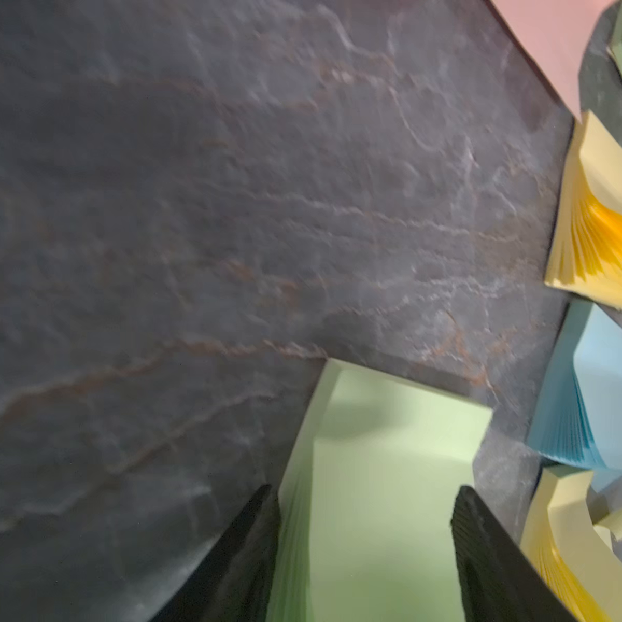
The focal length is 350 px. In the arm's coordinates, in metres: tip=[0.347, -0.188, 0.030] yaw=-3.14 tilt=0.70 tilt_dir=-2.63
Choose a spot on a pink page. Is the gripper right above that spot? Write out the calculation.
Pink page: at (551, 27)
Going straight down, the gripper lands at: (334, 479)
Error right in the image ~ 0.101 m
Error up in the image ~ 0.148 m
Image right, in the arm's axes = (cos(yaw), sin(yaw)) = (cos(-3.14), sin(-3.14)) = (-1.000, -0.002)
Image up, in the arm's axes = (-sin(yaw), cos(yaw)) = (0.002, -1.000)
Move = error right * image right + error up * image up = 0.101 * (-1.000, -0.002) + 0.148 * (0.002, -1.000) = (-0.101, -0.148) m
Target = tip + move = (0.347, -0.188) + (-0.101, -0.148) = (0.246, -0.336) m
Distance to move = sqrt((-0.101)**2 + (-0.148)**2) = 0.179 m
Lined up (within 0.02 m)? 0.179 >= 0.02, so no
